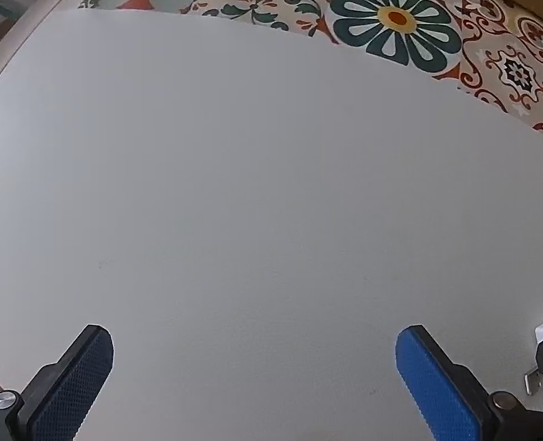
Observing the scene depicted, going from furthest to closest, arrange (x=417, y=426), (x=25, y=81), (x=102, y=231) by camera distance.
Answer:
(x=25, y=81) → (x=102, y=231) → (x=417, y=426)

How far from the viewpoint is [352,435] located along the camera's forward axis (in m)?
0.12

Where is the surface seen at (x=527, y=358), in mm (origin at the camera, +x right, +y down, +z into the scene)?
(126, 65, 123)

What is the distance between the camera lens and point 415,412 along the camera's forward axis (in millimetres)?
122

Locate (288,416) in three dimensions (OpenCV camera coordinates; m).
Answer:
(0.008, 0.081, 0.126)

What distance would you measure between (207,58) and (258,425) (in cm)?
19.1

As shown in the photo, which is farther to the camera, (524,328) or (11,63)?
(11,63)

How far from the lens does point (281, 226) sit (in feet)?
0.49

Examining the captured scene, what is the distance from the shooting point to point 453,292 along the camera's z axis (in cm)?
13.7

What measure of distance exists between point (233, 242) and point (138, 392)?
0.08m

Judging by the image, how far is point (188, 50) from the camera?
18.6 centimetres

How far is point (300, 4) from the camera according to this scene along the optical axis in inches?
7.66

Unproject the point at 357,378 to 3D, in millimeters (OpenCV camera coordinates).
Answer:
(36, 65, 129)

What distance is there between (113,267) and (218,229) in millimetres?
54

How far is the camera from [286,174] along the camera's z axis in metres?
0.16

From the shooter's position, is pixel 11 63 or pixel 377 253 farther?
pixel 11 63

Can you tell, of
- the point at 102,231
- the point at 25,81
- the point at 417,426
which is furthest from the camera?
the point at 25,81

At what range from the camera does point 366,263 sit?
5.63 inches

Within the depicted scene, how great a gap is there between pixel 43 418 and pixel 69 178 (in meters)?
0.14

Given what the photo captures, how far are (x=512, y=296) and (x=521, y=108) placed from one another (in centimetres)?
11.7

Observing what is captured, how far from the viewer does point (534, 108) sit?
16.4cm

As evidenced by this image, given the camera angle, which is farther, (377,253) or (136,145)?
(136,145)
